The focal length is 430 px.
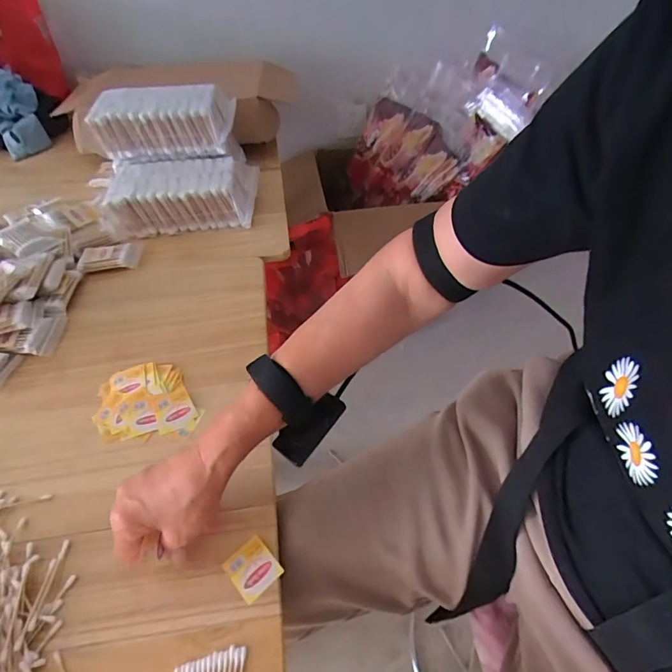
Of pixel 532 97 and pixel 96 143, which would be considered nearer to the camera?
pixel 96 143

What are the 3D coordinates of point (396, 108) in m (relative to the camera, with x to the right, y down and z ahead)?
(0.168, -0.629, 1.200)

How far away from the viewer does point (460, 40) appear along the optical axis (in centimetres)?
110.9

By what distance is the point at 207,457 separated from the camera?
13.22 inches

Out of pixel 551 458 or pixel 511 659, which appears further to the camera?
pixel 511 659

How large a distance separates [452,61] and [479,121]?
0.673ft

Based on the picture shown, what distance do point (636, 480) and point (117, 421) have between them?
1.586 ft

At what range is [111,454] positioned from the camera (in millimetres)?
468

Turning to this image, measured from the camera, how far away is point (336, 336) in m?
0.351

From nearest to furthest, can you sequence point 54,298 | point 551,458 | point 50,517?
1. point 551,458
2. point 50,517
3. point 54,298

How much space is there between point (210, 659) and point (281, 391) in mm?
222

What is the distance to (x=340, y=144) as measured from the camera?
1320 mm

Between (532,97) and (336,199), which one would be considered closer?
(532,97)

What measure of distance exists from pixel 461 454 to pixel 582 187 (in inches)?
10.38

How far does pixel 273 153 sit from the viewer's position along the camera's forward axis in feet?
2.982

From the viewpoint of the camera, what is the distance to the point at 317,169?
47.77 inches

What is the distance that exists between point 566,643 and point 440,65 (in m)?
1.232

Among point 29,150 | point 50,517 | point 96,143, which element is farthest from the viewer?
point 29,150

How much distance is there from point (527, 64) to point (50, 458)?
1175mm

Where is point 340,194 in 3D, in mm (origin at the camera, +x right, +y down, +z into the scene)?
(14, -406, 1249)

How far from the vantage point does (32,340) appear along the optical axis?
1.825 ft

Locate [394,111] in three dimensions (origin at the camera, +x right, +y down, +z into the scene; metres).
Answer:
(0.161, -0.619, 1.199)

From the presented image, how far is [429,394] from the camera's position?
3.290ft
